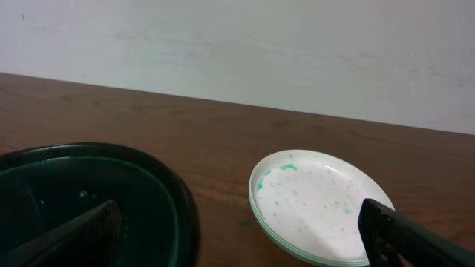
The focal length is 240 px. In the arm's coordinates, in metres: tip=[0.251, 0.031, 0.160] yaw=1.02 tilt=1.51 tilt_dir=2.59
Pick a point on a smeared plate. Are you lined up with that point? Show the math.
Smeared plate: at (309, 188)
Where the gripper would land, going straight down: below the image
Error right in the image ≈ 0.110 m
Error up in the image ≈ 0.200 m
Image right, in the arm's axes = (cos(yaw), sin(yaw)) = (cos(1.02), sin(1.02)) = (0.523, 0.852)
Image up, in the arm's axes = (-sin(yaw), cos(yaw)) = (-0.852, 0.523)
Move = error right × image right + error up × image up = 0.110 × (0.523, 0.852) + 0.200 × (-0.852, 0.523) = (-0.113, 0.198) m
Goal = tip + move = (0.251, 0.031) + (-0.113, 0.198) = (0.138, 0.229) m
Length of the move = √((-0.113)² + 0.198²) = 0.228 m
Lined up (within 0.02 m)? 0.228 ≥ 0.02, so no
